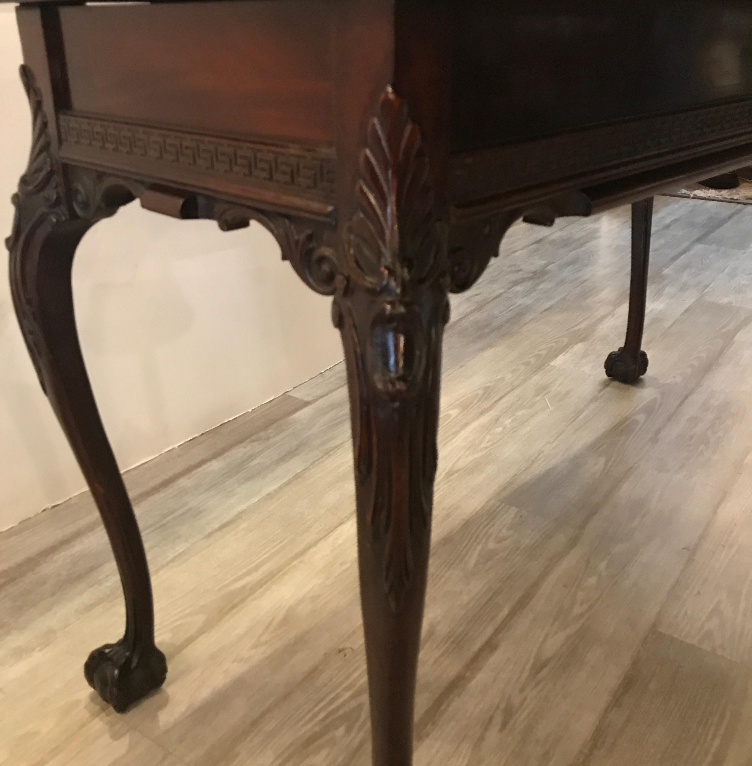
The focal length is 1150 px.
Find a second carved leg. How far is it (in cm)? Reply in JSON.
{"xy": [75, 403], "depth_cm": 109.0}
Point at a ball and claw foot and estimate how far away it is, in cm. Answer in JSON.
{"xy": [125, 673], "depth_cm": 117.7}
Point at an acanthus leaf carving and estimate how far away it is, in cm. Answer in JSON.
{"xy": [395, 341], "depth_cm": 76.7}
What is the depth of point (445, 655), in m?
1.26
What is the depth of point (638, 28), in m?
0.91
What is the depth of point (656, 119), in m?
0.96
